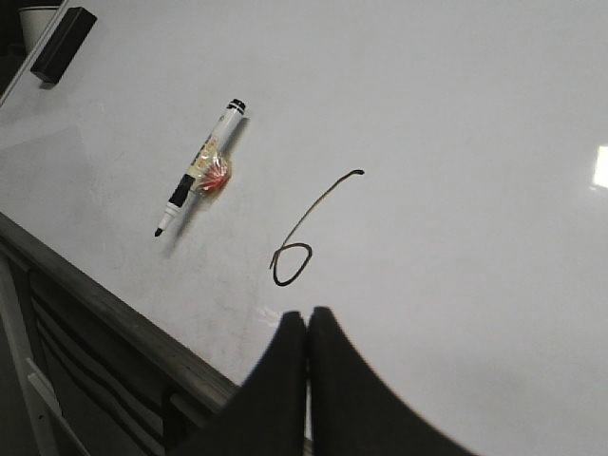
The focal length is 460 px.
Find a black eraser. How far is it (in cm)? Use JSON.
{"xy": [64, 43], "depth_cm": 71.2}
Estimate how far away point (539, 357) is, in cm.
22.8
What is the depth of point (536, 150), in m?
0.269
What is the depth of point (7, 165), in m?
0.705
